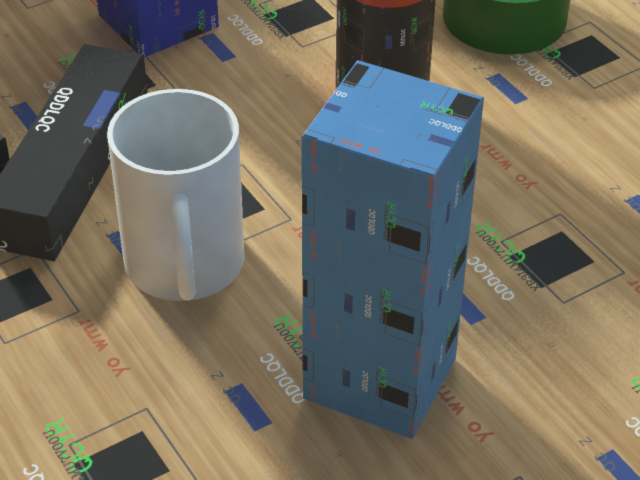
**Question:** Is it the surface at column 502, row 29 or the mug at pixel column 180, row 195 that's closer to the camera? Reply in plain English.
**Answer:** The mug at pixel column 180, row 195, by the look of it.

**Question:** Which is further into the scene, the surface at column 509, row 57 or the surface at column 69, row 300? Answer in a sentence.
**Answer:** The surface at column 509, row 57 is further away.

**Question:** Estimate how far from the lens the box at pixel column 66, row 151 is. [millimetres] Roughly is fine. Tell me briefly.
**Answer:** About 969 millimeters from the camera.

**Question:** When you look at this photo, can you tell me which of the two, the surface at column 397, row 46 or the surface at column 321, row 248, is positioned farther away from the camera that took it? Tell me briefly.
**Answer:** The surface at column 397, row 46, by depth.

**Question:** Could you estimate how far the surface at column 256, row 182 is from the camera in millimetres? Roughly is fine. Answer in a sentence.
**Answer:** Its depth is about 1008 millimeters.

**Question:** Report the depth value at the surface at column 516, row 50. [millimetres] Roughly is fine. Answer in a sentence.
**Answer:** That's 1110 millimeters.

**Question:** What is the Euclidean distance between the surface at column 256, row 182 and the mug at pixel column 180, row 195 in millimetres? Roughly is fine. Answer in a sentence.
**Answer:** I get 153 millimeters.

